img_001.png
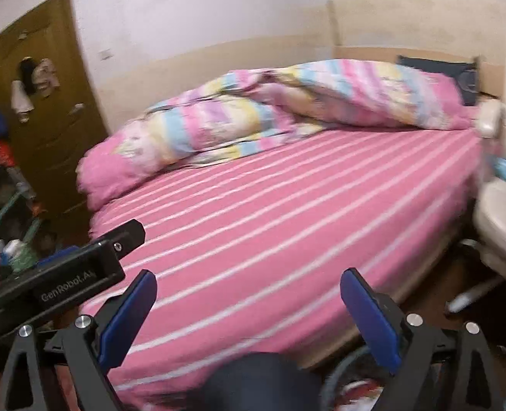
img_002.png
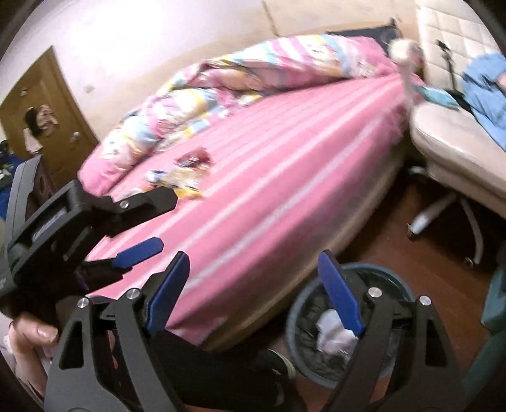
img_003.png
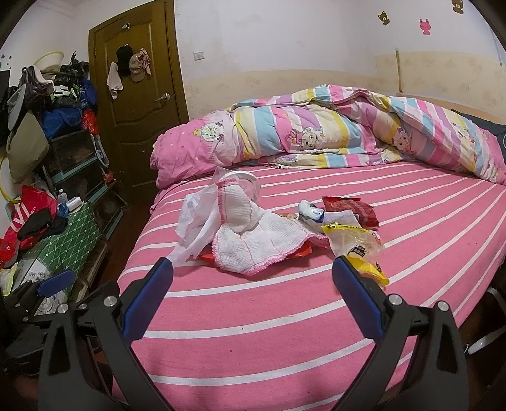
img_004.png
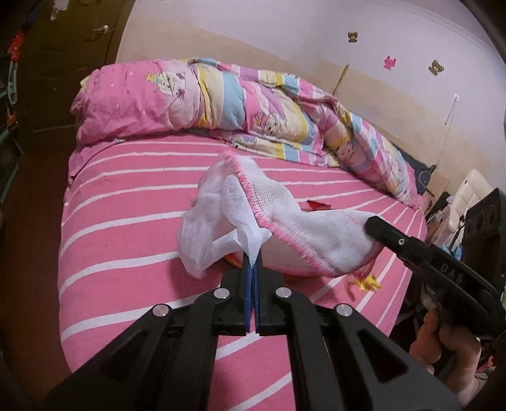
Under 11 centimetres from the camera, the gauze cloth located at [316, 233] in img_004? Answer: no
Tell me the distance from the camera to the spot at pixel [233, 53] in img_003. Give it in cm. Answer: 134.5
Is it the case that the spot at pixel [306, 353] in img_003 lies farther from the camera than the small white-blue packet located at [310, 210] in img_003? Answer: no
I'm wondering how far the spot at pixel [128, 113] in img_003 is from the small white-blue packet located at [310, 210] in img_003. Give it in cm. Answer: 180.9
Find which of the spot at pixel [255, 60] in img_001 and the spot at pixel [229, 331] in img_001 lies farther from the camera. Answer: spot at pixel [255, 60] in img_001
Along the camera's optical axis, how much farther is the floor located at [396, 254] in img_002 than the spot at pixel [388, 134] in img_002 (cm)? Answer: 11.9
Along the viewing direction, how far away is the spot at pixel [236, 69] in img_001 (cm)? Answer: 180.6
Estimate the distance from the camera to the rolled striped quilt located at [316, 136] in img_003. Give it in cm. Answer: 63.6
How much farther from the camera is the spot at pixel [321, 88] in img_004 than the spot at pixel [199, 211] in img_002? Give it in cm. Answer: 150.1
